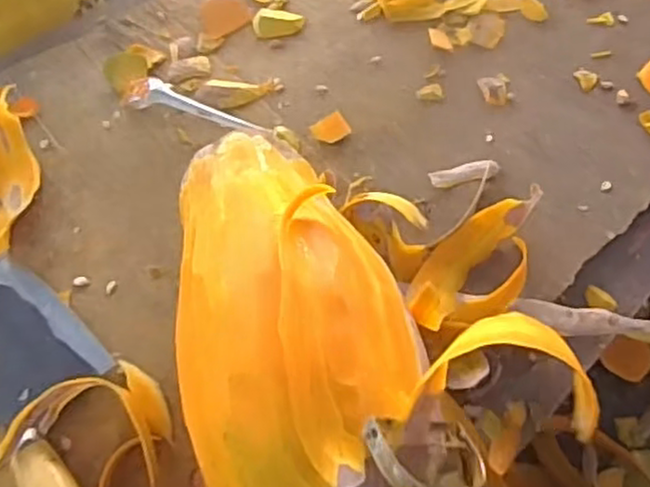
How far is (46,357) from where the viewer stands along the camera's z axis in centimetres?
60.3

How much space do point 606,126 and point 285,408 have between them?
1.562 ft

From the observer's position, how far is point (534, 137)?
679 millimetres

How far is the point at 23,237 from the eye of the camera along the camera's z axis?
2.234 ft

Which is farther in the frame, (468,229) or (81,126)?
(81,126)

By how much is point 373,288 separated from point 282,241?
0.218ft

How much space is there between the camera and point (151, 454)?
556mm

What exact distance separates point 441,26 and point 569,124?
195 mm

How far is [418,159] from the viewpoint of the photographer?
26.79 inches

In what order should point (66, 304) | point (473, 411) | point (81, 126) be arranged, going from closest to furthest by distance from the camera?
point (473, 411) → point (66, 304) → point (81, 126)

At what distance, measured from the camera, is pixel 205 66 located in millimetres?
776

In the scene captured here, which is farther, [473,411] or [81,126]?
[81,126]

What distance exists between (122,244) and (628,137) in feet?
1.640

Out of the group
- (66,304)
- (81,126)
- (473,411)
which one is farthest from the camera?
(81,126)

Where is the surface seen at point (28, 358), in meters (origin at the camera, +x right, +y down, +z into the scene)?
(-0.225, 0.082, 0.606)

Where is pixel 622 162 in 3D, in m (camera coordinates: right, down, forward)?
(0.299, -0.082, 0.652)

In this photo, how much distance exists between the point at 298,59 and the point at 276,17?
2.60 inches

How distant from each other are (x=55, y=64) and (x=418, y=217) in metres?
0.464

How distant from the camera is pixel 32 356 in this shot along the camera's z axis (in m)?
0.606

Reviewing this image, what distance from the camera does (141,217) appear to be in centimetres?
67.5

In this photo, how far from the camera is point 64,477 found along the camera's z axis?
546 mm

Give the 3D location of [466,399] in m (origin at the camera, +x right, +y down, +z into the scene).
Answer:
(0.115, 0.118, 0.561)
